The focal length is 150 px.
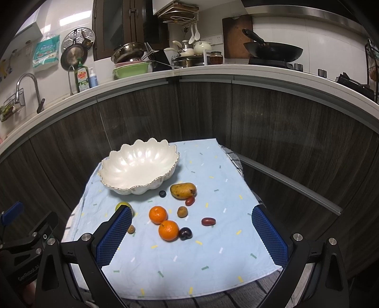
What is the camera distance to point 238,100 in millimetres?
508

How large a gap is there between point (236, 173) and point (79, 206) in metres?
0.539

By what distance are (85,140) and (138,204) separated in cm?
44.5

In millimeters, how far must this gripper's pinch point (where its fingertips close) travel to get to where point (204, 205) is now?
251

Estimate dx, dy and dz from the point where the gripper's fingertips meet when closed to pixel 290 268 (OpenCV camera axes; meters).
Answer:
(0.044, 0.011, -0.088)

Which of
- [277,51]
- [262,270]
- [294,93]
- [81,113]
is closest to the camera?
[262,270]

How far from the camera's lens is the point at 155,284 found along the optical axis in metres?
0.204

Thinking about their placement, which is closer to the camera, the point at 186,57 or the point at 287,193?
the point at 287,193

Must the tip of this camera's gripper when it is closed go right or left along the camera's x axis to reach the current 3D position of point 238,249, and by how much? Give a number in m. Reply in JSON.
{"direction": "right", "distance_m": 0.098}

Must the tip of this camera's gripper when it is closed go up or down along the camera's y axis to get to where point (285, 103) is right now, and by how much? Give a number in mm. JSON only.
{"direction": "up", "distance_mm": 228}

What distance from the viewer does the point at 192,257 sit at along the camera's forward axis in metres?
0.252

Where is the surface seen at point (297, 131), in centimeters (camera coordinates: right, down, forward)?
(34.4, -10.2, 37.7)

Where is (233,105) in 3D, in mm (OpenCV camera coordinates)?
(169, -230, 538)

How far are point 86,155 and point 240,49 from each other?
3.942 feet

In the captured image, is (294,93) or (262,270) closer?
(262,270)

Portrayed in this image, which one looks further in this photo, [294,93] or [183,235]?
[294,93]

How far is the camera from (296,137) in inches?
15.24

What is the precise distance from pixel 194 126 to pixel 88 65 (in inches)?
38.23

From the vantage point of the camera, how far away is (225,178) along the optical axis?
441 millimetres

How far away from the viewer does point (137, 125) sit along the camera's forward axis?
27.96 inches

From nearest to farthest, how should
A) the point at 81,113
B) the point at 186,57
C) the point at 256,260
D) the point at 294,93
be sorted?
1. the point at 256,260
2. the point at 294,93
3. the point at 81,113
4. the point at 186,57

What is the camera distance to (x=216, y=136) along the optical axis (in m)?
0.696

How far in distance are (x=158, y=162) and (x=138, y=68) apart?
2.412ft

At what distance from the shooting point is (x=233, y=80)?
1.570ft

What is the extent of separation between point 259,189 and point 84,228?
698 mm

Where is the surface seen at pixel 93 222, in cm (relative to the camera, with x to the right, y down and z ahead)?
(-27.8, 16.9, 32.2)

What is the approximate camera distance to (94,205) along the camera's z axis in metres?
0.374
